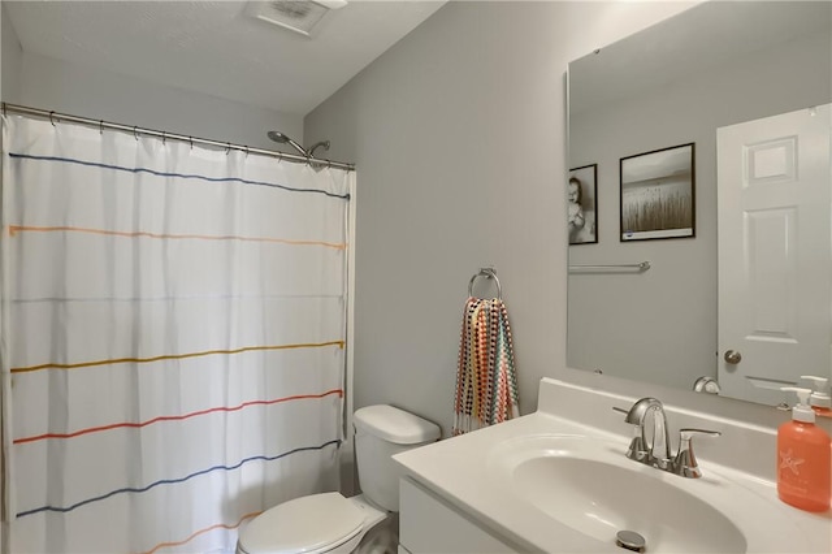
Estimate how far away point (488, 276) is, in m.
1.399
